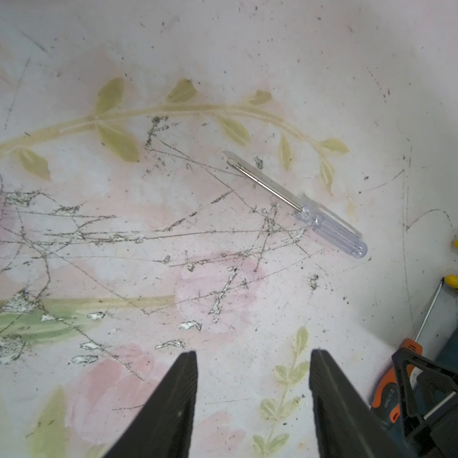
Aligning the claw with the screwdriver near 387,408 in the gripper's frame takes 13.0 cm right and 18.3 cm down.
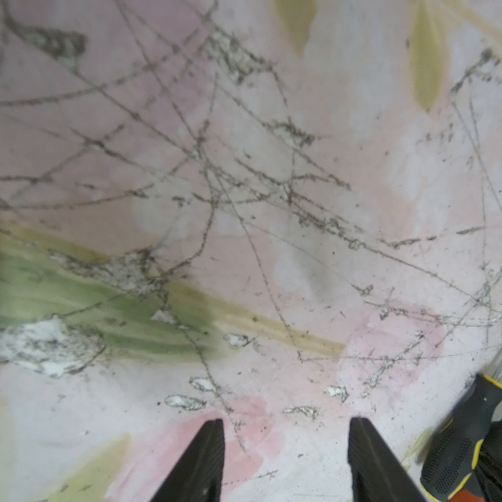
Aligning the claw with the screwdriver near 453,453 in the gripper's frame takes 11.1 cm right and 10.8 cm down.
